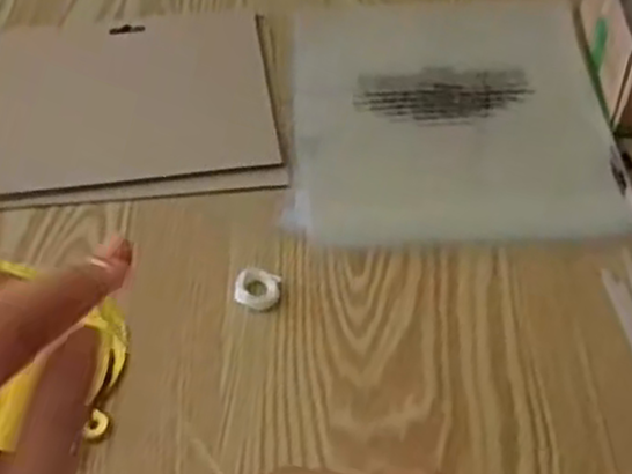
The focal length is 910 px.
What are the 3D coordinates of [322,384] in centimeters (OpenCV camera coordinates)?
(0.3, 7.9, 49.6)

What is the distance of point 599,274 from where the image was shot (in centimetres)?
54.4

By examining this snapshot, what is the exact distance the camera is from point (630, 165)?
0.598m

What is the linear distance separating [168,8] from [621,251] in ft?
1.261

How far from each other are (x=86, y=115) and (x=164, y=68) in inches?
2.73

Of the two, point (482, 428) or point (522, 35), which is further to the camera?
point (522, 35)

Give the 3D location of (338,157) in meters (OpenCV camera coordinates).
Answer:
(0.014, -0.052, 0.598)

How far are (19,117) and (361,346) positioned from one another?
298mm

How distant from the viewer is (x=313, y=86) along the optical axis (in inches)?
25.34

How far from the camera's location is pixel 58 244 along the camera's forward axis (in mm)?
560

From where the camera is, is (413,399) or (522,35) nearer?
(413,399)

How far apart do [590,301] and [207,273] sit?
223 mm

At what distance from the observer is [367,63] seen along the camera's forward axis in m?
0.657

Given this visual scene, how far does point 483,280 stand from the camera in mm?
541

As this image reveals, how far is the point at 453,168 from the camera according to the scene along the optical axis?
592mm

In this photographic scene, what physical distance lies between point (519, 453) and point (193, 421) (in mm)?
167

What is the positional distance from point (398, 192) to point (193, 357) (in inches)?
6.75

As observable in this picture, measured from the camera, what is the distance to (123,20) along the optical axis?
69.4 cm

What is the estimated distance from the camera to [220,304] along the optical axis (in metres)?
0.527

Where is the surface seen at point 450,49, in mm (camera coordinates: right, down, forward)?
(98, -138, 666)
